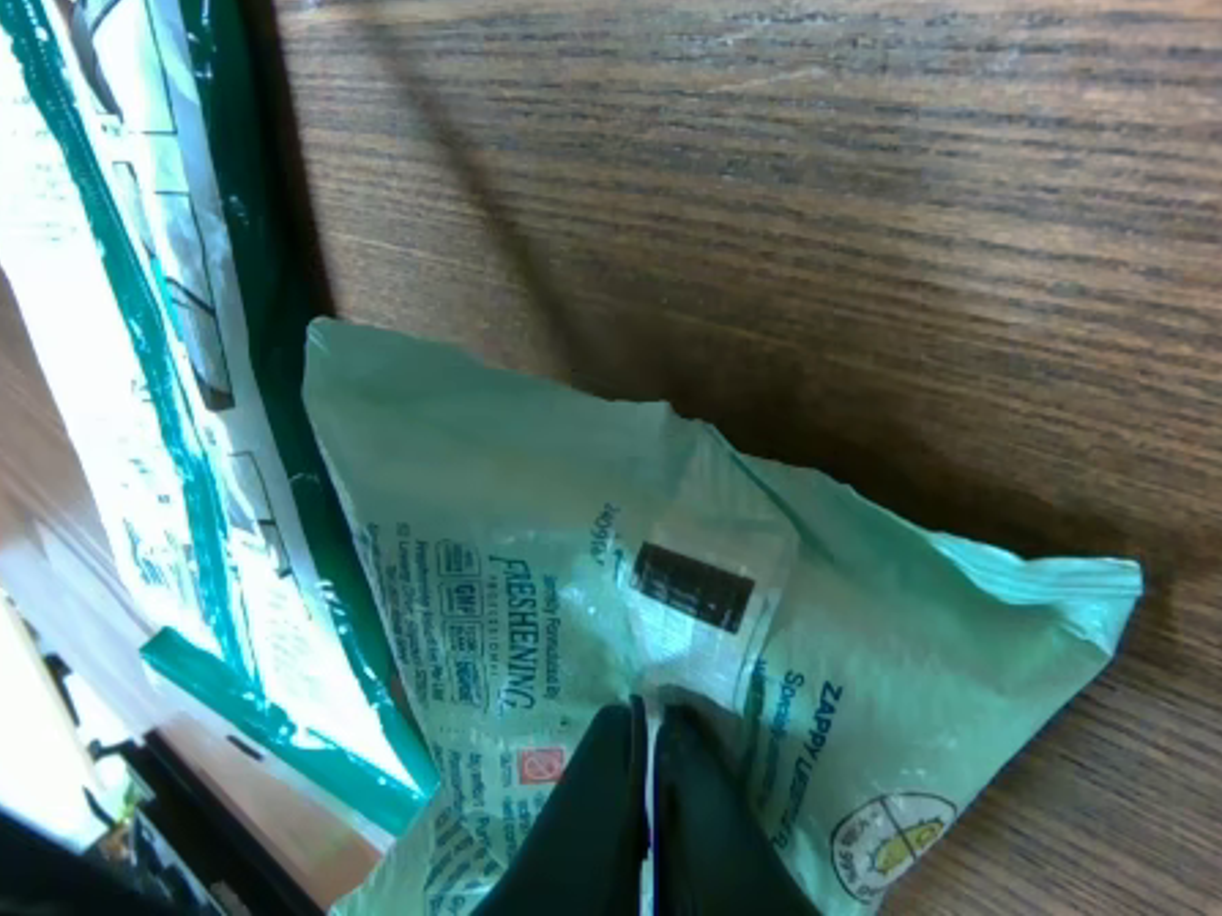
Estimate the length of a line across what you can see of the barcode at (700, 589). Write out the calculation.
Actual size ≈ 1.1 cm
Edges: (636, 566), (743, 606)
Size in pixels = √((743 - 636)² + (606 - 566)²) = 114 px
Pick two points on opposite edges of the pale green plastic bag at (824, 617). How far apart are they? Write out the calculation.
Actual size ≈ 7.8 cm
Edges: (384, 617), (1127, 617)
Size in pixels = 1127 - 384 = 743 px
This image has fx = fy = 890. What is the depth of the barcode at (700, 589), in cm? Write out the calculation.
Distance = focal length · actual size / size in pixels = 890 · 1.1 / 114 = 8.6 cm
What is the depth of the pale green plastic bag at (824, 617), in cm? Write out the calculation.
Distance = focal length · actual size / size in pixels = 890 · 7.8 / 743 = 9.3 cm
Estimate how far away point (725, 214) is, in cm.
9.4
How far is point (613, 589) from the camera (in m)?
0.089
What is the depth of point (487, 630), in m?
0.100
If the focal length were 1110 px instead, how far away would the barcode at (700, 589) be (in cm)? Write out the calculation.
Distance = focal length · actual size / size in pixels = 1110 · 1.1 / 114 = 10.7 cm
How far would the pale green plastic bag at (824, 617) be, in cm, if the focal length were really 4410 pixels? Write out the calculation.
Distance = focal length · actual size / size in pixels = 4410 · 7.8 / 743 = 46.3 cm
